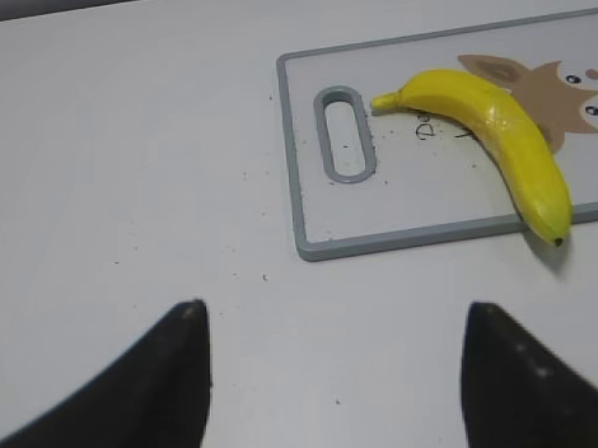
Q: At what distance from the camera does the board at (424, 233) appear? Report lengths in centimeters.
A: 42.1
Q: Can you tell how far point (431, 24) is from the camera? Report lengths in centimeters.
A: 57.8
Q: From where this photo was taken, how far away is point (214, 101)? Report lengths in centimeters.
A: 54.8
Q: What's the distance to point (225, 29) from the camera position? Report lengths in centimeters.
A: 61.5
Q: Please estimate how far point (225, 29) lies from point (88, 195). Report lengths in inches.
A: 8.9
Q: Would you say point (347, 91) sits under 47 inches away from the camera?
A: yep
